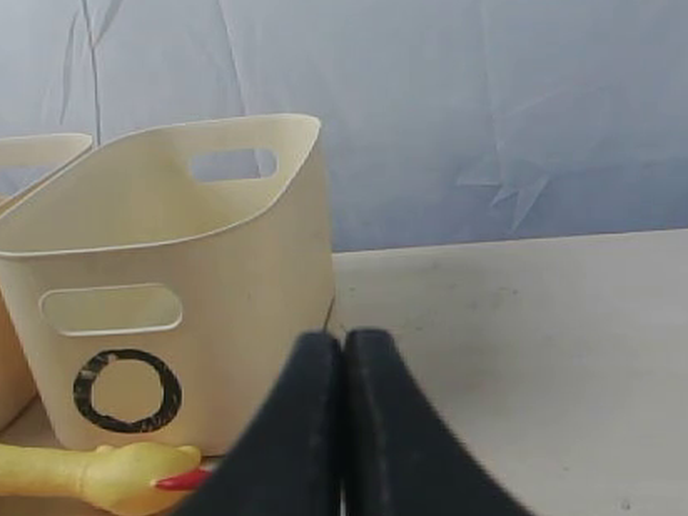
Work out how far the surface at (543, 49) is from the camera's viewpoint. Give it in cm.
It's 74.2 centimeters away.
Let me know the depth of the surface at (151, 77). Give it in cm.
84.4 centimeters, roughly.
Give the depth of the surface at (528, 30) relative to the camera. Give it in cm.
It's 73.6 centimeters away.
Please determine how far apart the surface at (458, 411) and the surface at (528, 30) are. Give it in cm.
roughly 38.8 centimeters
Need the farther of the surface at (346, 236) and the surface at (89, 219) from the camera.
It would be the surface at (346, 236).
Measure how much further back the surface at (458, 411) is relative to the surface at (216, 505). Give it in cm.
The surface at (458, 411) sits 43.3 centimeters further back.
